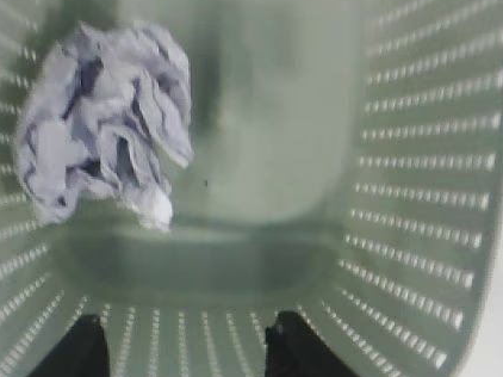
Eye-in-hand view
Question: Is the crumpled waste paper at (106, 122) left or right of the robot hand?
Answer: left

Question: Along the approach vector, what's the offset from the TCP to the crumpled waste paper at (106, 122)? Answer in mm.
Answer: 109 mm

